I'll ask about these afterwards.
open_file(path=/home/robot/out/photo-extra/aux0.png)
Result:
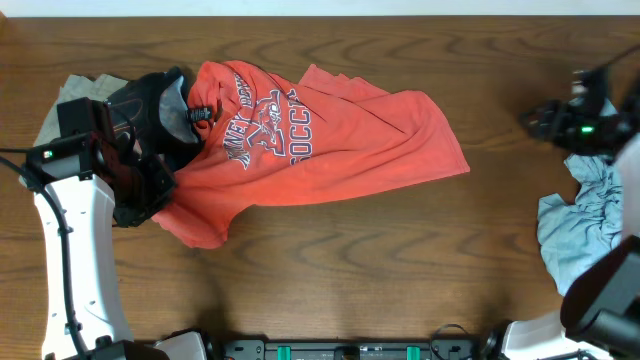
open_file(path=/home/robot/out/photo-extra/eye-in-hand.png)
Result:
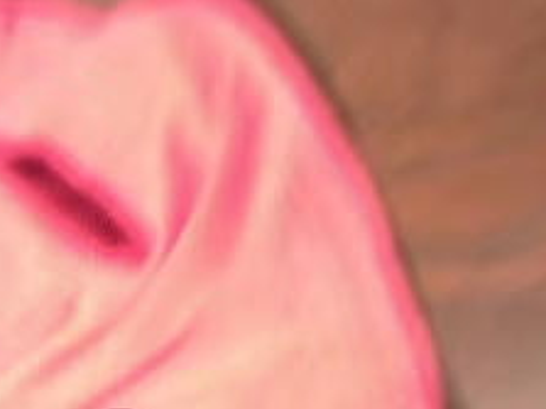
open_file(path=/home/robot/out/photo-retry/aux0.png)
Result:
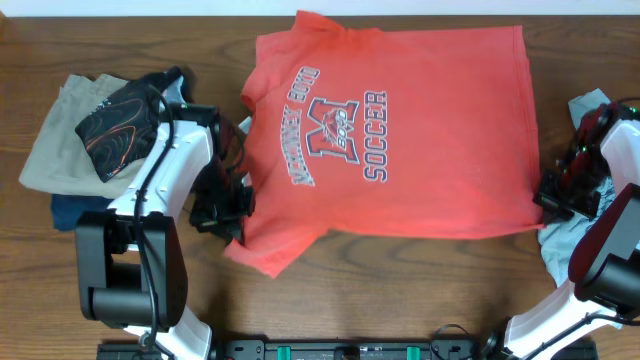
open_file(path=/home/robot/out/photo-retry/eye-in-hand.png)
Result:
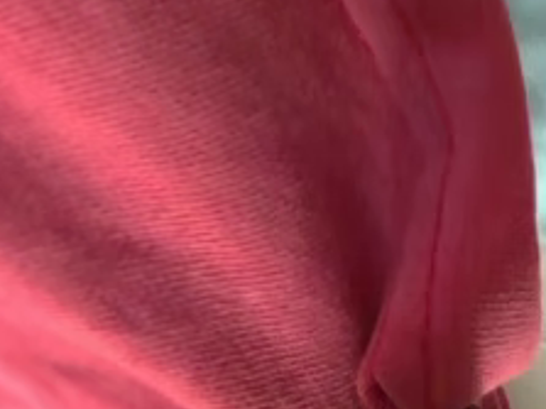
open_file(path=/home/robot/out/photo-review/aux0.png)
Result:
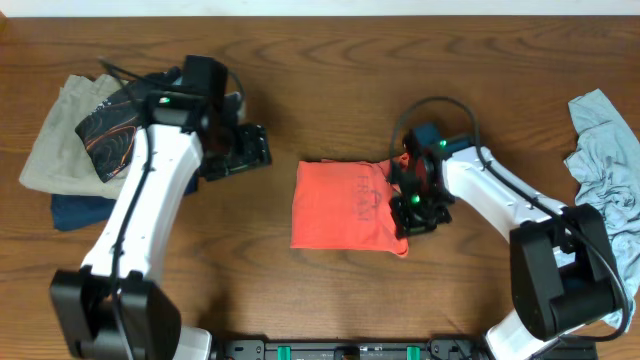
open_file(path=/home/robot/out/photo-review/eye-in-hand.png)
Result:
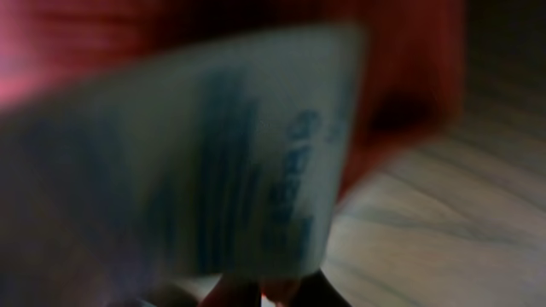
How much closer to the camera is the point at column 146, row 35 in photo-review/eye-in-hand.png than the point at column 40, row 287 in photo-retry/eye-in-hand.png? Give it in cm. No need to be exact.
6cm
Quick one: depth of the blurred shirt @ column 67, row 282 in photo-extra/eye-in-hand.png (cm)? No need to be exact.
About 38cm
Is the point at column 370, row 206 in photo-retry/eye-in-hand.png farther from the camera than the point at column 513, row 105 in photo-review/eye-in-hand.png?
Yes
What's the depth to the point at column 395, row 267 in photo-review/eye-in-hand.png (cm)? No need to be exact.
About 13cm
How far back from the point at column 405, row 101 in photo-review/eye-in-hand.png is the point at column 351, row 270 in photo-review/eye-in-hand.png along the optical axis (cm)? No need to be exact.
About 6cm
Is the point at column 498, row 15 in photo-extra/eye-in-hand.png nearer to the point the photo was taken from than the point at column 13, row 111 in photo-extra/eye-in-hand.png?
Yes
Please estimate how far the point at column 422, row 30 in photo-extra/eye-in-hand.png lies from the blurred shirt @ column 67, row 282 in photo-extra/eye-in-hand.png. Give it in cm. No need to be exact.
About 20cm
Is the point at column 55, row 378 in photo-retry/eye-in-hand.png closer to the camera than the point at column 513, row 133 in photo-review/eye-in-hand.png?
No
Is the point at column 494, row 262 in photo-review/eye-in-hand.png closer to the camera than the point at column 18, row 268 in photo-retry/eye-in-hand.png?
Yes
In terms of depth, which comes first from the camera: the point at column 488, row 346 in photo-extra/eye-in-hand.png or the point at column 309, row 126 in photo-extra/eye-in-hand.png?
The point at column 488, row 346 in photo-extra/eye-in-hand.png
